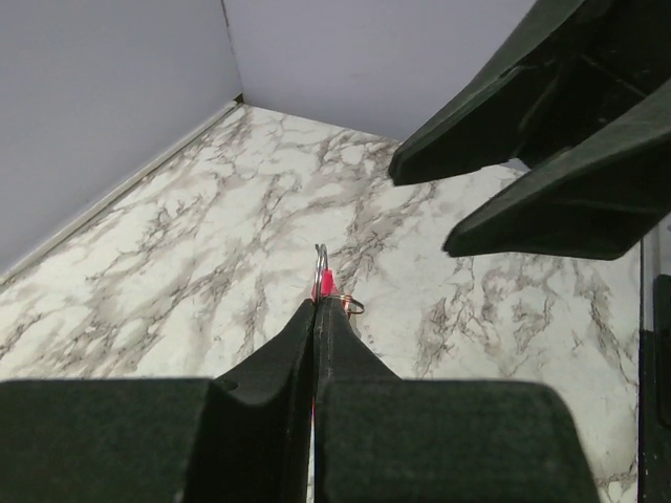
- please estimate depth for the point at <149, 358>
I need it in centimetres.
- Around 44.1 centimetres.
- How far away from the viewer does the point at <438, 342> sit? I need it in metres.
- Depth: 0.447 metres.
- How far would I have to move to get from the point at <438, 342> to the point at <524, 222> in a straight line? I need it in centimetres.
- Close to 33.1 centimetres.
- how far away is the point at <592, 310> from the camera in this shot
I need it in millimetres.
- That's 469 millimetres.
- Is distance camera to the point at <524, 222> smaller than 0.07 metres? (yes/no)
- no
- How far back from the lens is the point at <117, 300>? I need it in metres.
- About 0.496 metres.
